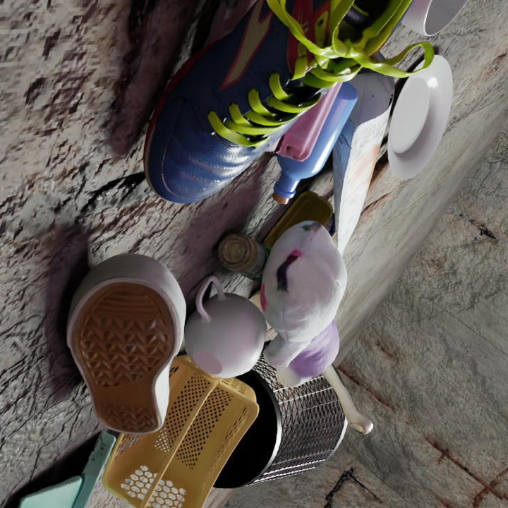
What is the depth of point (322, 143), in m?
0.585
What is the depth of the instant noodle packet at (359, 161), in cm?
73.6
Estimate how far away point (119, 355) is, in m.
0.501
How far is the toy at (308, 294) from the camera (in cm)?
72.0
